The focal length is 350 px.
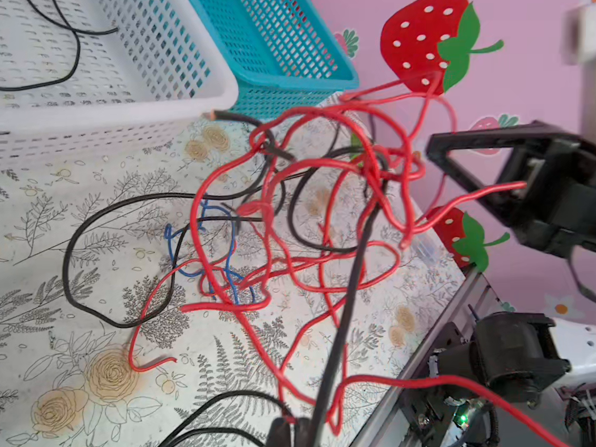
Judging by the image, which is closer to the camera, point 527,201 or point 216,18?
point 527,201

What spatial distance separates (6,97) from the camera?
1.028ft

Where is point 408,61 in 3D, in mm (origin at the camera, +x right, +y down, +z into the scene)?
(213, -290, 689)

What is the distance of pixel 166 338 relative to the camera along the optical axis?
30.2 cm

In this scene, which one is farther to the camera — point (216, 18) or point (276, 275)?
point (216, 18)

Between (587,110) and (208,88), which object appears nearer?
(587,110)

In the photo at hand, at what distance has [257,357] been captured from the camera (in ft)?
1.121

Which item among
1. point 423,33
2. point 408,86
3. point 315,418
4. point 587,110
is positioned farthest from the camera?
point 408,86

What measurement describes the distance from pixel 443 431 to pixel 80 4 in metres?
0.636

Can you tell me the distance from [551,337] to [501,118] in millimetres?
373

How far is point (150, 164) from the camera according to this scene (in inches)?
14.74

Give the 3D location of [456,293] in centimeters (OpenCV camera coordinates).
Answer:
(27.3, 11.4, 61.2)

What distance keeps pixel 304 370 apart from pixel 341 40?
0.652 meters

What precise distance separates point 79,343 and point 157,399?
0.071 metres

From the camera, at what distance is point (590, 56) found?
22.0 cm

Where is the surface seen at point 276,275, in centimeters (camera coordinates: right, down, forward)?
(-2.4, 5.7, 40.0)

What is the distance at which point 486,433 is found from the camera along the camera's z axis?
1.557ft

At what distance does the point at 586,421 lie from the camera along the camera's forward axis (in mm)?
634

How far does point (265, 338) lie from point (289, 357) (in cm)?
3.1

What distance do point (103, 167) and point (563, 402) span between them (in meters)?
0.821

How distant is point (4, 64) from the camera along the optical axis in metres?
0.327

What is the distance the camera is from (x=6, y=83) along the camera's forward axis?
31.9cm

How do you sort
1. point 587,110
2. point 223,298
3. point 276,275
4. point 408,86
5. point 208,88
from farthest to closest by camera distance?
point 408,86
point 276,275
point 208,88
point 223,298
point 587,110
